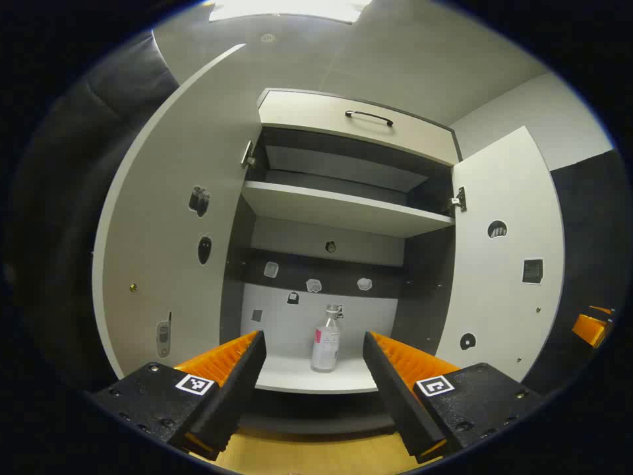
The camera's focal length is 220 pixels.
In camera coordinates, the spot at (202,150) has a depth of 7.4 inches.
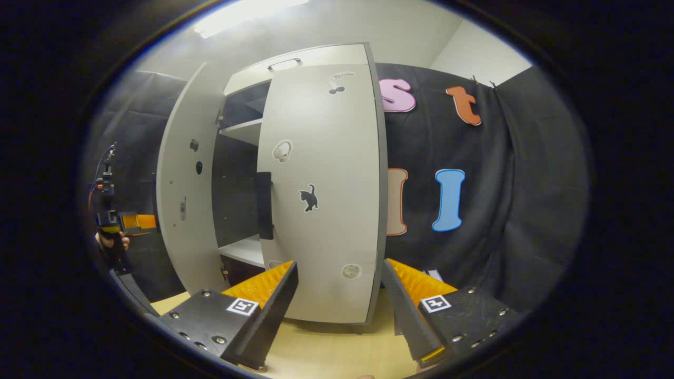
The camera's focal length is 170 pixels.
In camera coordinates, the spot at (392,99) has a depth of 25.1 inches.
